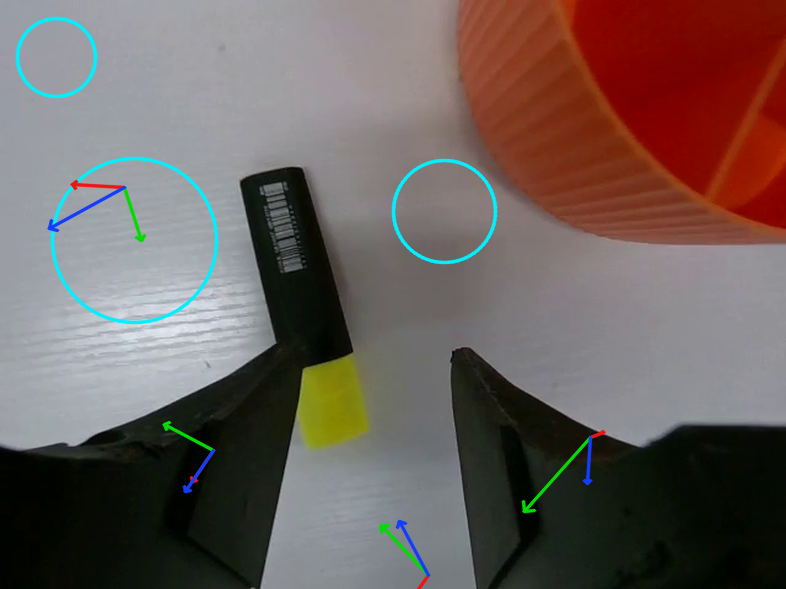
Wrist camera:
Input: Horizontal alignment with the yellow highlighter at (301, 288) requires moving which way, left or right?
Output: left
